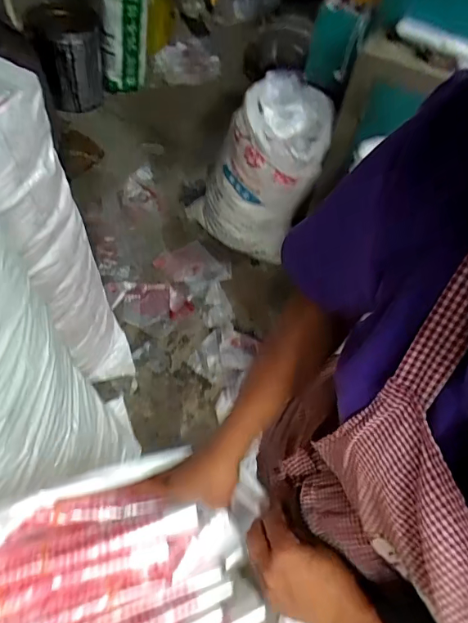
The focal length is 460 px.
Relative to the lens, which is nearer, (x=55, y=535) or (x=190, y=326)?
(x=55, y=535)

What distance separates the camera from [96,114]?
2.00m

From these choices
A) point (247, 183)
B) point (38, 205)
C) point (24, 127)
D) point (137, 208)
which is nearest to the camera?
point (24, 127)

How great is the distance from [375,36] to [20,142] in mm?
944

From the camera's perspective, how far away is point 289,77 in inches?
55.10

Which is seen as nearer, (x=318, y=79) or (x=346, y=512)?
(x=346, y=512)

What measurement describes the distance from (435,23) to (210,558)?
133.1 centimetres

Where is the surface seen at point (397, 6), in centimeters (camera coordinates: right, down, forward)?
(41.6, -77.6, 116.3)

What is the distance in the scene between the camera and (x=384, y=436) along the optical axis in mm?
275

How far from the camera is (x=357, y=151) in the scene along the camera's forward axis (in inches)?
42.86

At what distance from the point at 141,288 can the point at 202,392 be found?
16.52 inches

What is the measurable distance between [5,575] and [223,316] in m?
1.06

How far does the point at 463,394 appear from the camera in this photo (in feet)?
0.75

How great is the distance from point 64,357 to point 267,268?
0.93 meters

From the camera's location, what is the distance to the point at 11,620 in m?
0.45

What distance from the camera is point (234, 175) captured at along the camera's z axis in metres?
1.47

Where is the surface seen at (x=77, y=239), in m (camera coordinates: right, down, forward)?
(-0.356, -0.163, 1.038)

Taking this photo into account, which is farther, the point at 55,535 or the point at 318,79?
the point at 318,79

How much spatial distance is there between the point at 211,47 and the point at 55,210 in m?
2.11

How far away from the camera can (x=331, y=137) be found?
1257 mm

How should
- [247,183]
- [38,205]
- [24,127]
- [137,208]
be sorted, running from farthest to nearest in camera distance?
[137,208] → [247,183] → [38,205] → [24,127]

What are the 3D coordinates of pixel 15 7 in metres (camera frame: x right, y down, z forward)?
(-0.882, -1.225, 1.841)

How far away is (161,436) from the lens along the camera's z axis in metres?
1.29
